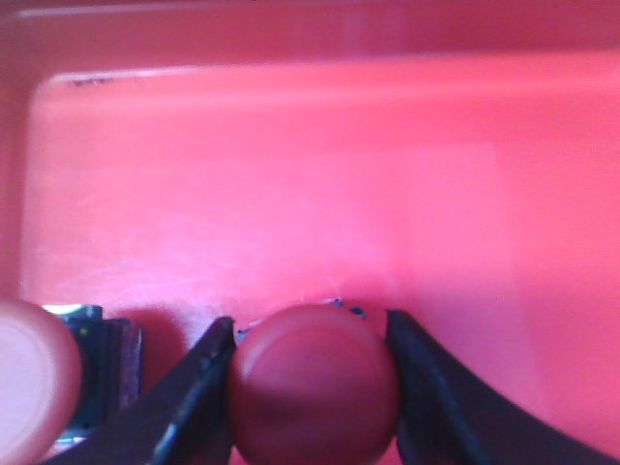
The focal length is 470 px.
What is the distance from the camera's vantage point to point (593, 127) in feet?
0.735

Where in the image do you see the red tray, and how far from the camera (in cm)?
(320,185), 20.6 cm

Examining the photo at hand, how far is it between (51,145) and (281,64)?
10.6 cm

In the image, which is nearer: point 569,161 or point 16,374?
point 16,374

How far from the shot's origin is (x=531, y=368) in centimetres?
19.1

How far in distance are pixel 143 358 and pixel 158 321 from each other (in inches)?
0.57

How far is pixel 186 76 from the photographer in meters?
0.218

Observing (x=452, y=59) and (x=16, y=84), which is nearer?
(x=16, y=84)

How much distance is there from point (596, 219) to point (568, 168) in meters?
0.026

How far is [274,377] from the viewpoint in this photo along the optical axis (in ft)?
0.301

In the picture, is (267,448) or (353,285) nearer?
(267,448)

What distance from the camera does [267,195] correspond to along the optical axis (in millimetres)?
203

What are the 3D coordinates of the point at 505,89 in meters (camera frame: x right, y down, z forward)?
(0.091, -0.063, 0.227)

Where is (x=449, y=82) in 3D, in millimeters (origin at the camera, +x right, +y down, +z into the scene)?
(65, -66, 226)

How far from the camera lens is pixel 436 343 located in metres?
0.097

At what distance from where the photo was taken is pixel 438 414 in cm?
7.6

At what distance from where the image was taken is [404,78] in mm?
225

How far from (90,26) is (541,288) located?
21.6 cm

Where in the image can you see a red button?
[315,388]
